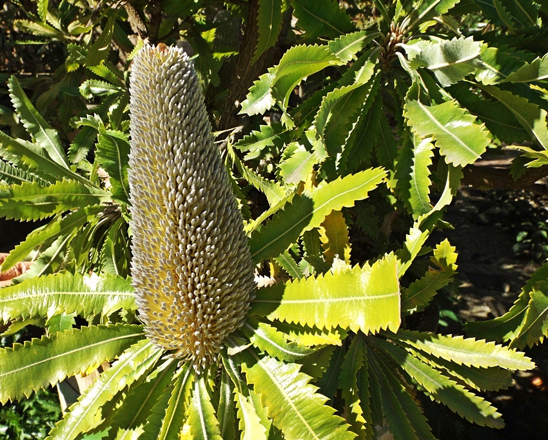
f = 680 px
**Question:** The spot at (313, 237) farther than the green leaf located at (337, 299) by? Reply in plain English.
**Answer:** Something like 4.6 inches.

**Question:** What's the z-distance of the fuzzy grey florets from the camera? Reply in plain English.
**Answer:** It's 16.3 inches away.

**Question:** How far is the spot at (421, 122) from me, looking through this camera? Reply in plain English.
**Answer:** 18.7 inches from the camera.

**Question:** Say whether the spot at (14, 304) is located less than 40 inches from the camera that shot this. Yes or no?
**Answer:** yes

**Question:** Looking at this photo, what's the depth of the spot at (138, 279)? Reply in plain English.
**Answer:** The spot at (138, 279) sits about 17.1 inches away.

**Question:** Say how far the spot at (313, 237) is from the fuzzy grey florets located at (183, 215). Reply in plain English.
**Answer:** I get 5.3 inches.

